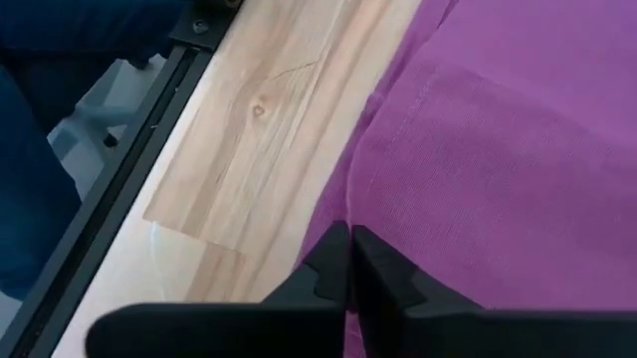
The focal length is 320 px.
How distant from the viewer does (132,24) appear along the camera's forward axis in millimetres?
553

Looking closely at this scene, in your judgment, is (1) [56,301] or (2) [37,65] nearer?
(1) [56,301]

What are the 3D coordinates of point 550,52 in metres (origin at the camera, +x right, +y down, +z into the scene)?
(0.106, -0.059, 0.145)

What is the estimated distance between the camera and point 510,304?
0.11 meters

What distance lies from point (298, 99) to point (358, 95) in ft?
0.09

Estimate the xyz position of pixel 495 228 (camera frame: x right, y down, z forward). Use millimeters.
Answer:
(67, 18, 123)

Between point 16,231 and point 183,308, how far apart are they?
59.6 cm

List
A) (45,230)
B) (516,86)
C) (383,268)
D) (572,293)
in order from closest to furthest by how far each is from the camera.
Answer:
1. (383,268)
2. (572,293)
3. (516,86)
4. (45,230)

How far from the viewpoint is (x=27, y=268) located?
1.526 ft

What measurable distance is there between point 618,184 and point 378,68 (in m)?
0.11

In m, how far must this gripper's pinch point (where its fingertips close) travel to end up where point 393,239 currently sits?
0.02

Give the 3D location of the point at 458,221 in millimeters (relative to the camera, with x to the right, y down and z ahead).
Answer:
(54, 16, 124)

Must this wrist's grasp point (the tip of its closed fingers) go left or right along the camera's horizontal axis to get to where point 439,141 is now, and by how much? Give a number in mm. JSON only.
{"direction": "right", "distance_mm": 40}

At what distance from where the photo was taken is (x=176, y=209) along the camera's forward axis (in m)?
0.13

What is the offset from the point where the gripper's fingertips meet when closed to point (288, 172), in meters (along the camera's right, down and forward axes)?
(-0.023, -0.022, 0.024)

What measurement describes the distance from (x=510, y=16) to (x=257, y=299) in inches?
6.70

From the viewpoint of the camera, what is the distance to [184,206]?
0.428ft

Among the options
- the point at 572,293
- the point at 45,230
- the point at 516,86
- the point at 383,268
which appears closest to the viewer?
the point at 383,268

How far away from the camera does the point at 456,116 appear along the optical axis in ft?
0.45

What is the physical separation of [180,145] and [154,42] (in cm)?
57.6

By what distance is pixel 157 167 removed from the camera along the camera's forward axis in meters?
0.14

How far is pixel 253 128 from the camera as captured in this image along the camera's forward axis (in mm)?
141

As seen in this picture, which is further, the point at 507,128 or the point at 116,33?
the point at 116,33

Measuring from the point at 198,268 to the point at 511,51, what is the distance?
0.17 metres

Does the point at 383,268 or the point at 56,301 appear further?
the point at 56,301

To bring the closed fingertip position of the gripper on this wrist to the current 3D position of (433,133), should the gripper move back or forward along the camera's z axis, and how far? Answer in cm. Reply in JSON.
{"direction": "forward", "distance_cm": 2.6}

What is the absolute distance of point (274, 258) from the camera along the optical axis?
4.82 inches
